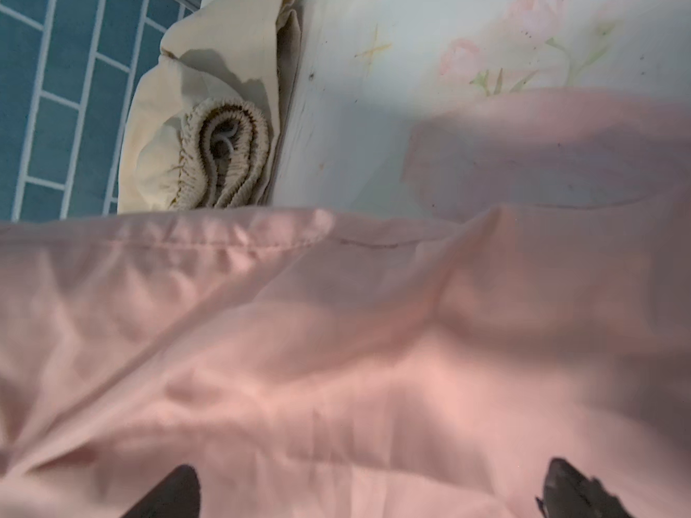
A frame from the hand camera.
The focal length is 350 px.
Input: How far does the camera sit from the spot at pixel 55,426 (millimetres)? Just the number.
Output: 120
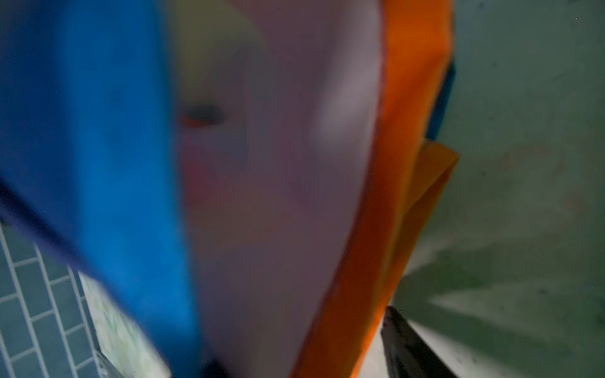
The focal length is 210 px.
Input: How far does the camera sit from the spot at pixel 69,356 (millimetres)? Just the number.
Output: 525
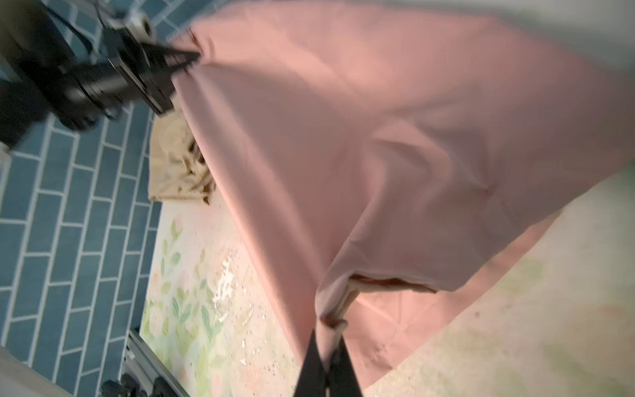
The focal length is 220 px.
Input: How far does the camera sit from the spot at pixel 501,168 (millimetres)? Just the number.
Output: 184
